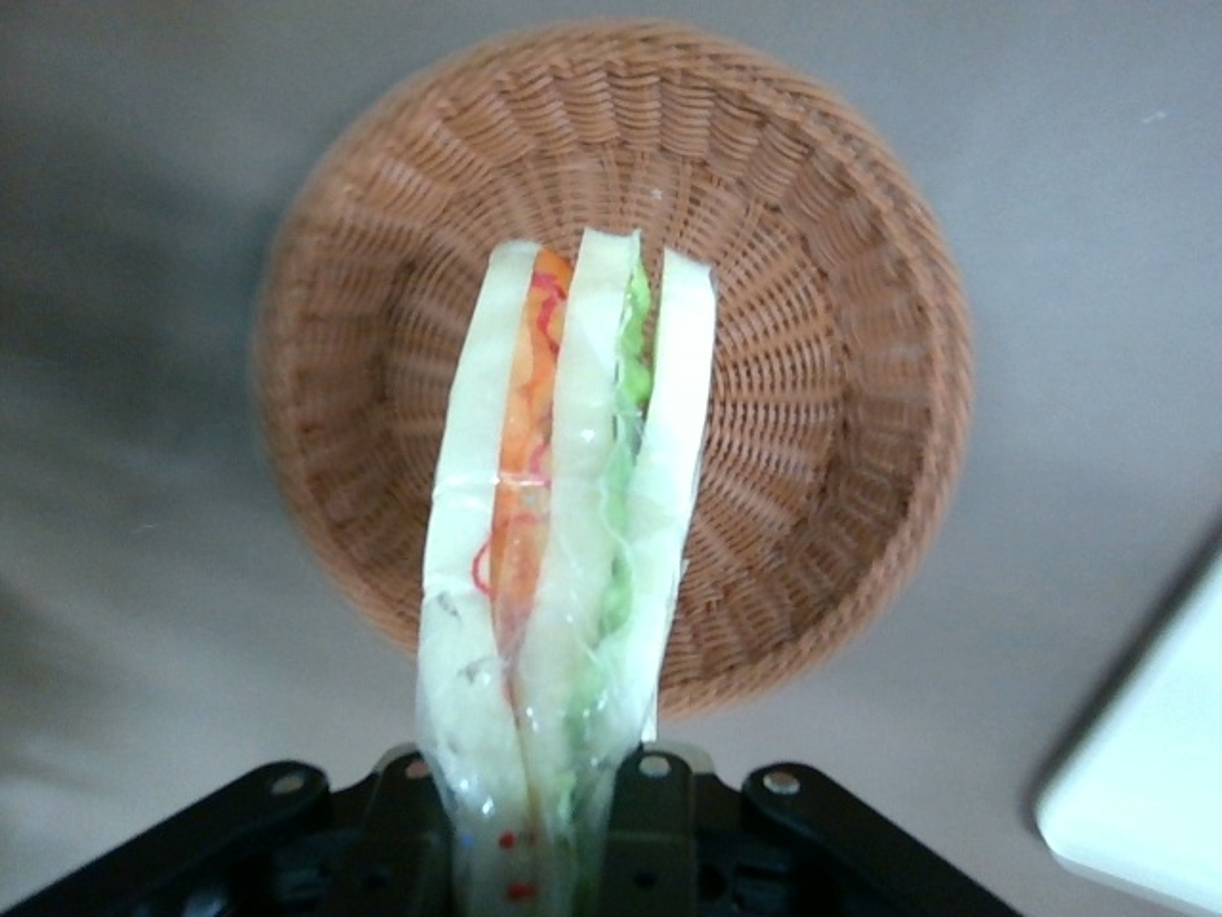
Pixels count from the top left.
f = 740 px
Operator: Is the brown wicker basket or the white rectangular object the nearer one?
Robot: The brown wicker basket
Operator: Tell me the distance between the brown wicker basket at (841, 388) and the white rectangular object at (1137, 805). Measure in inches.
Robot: 11.9 in
